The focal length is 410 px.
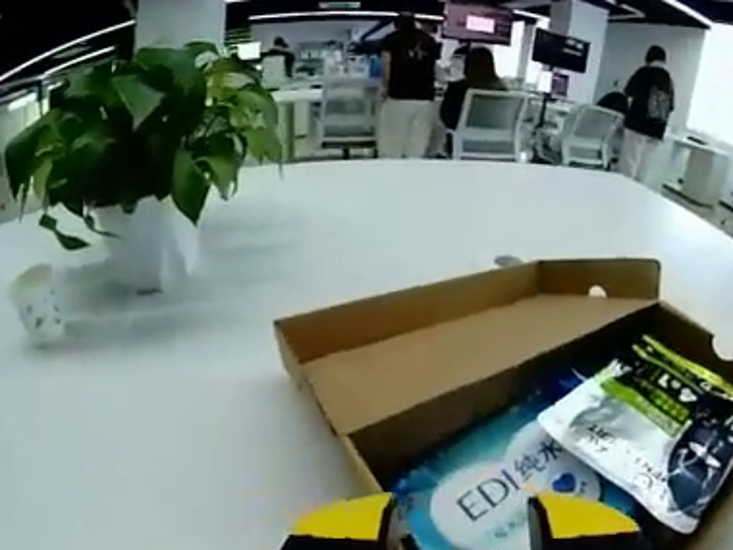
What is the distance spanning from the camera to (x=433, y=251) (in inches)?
21.97

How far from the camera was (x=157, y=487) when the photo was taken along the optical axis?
247 mm

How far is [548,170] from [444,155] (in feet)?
6.310

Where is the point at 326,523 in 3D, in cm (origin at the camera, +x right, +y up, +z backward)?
(-1.3, -5.8, -8.5)

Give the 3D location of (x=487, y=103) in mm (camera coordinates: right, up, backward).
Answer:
(735, 1158, -2454)

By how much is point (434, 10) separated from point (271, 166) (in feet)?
19.986

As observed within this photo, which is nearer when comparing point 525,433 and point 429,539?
point 429,539

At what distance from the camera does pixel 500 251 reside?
560 millimetres

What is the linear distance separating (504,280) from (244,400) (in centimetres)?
28.3

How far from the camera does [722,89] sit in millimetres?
3419

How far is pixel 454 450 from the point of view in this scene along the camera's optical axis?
22.7cm

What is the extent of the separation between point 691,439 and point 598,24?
700.2 cm

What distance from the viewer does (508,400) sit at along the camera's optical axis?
0.241m

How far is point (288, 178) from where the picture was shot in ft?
2.933

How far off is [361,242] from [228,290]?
0.205 m

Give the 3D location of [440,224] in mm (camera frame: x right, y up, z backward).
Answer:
(117, 81, -642)

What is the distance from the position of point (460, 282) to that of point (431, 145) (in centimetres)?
265.1

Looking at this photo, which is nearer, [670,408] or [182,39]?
[670,408]

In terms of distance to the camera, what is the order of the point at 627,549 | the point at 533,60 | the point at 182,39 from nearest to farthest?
the point at 627,549
the point at 533,60
the point at 182,39

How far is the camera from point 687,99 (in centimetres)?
402.5

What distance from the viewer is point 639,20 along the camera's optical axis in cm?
452.4

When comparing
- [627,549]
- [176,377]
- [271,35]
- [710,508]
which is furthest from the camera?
[271,35]

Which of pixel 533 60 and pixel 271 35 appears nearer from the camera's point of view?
pixel 533 60
